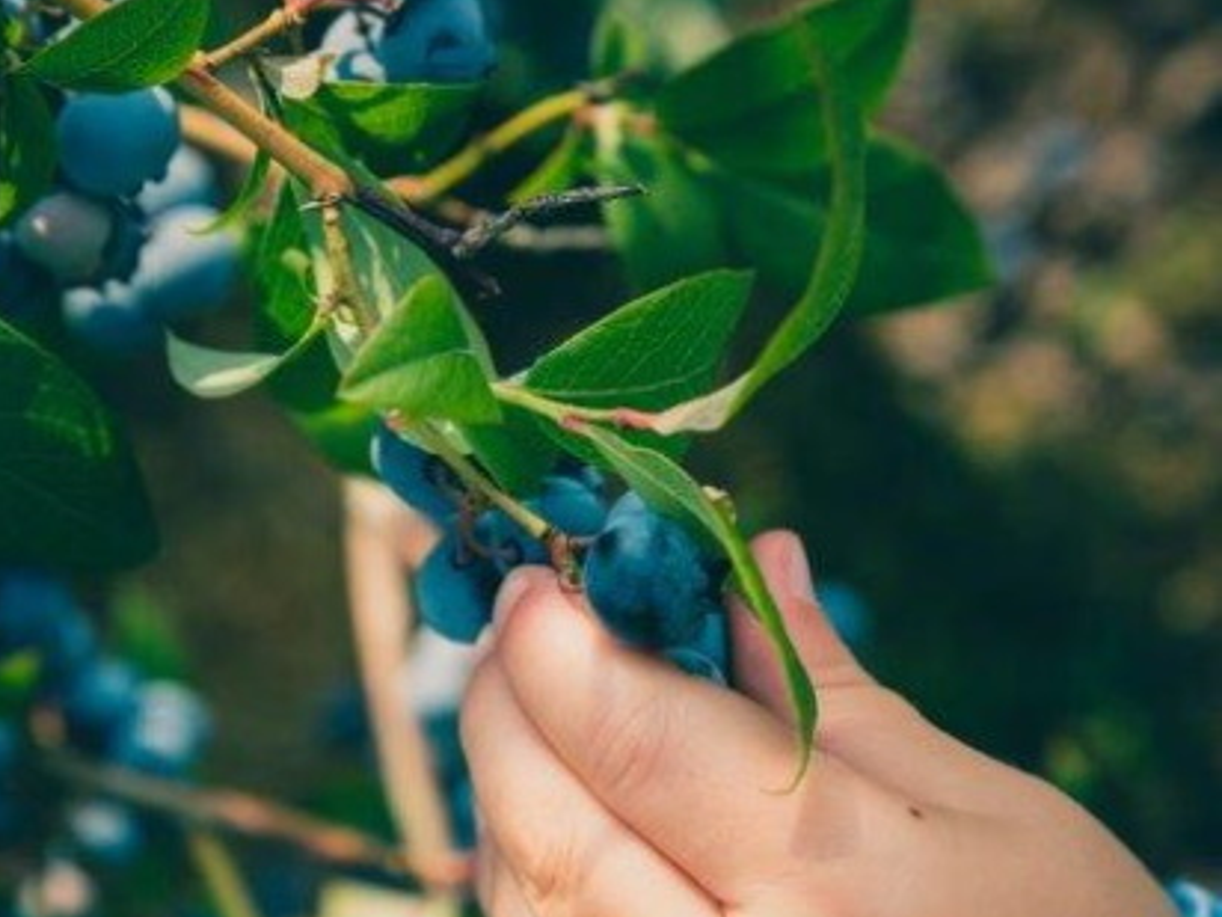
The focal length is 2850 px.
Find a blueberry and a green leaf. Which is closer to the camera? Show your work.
Blueberry: pixel (648, 577), depth ≈ 29.2 cm
Green leaf: pixel (823, 271), depth ≈ 26.5 cm
Depths: 26.5 < 29.2
Answer: green leaf
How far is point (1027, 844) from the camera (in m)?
0.318
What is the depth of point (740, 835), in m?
0.309
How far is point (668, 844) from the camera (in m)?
0.315
